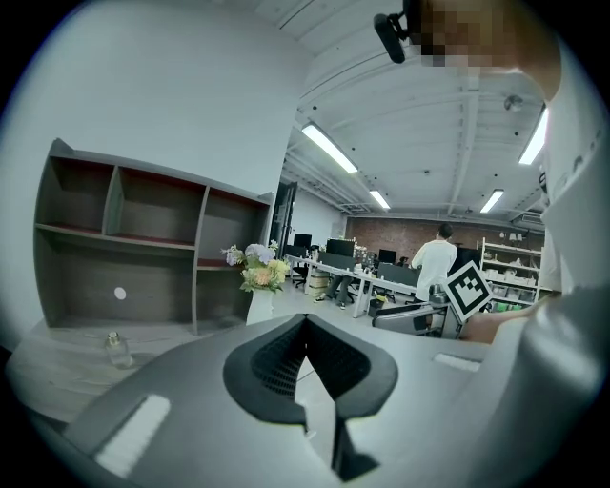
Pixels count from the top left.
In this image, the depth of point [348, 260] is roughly two hundred forty centimetres.
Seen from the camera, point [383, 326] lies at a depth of eighteen centimetres.
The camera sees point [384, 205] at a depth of three hundred thirty-seven centimetres.
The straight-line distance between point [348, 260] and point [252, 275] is two hundred twenty centimetres.
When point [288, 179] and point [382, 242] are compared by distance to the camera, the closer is point [288, 179].
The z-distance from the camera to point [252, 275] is forty-one centimetres.
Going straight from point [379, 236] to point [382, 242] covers twenty-two centimetres.
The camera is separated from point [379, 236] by four hundred fifty-four centimetres.
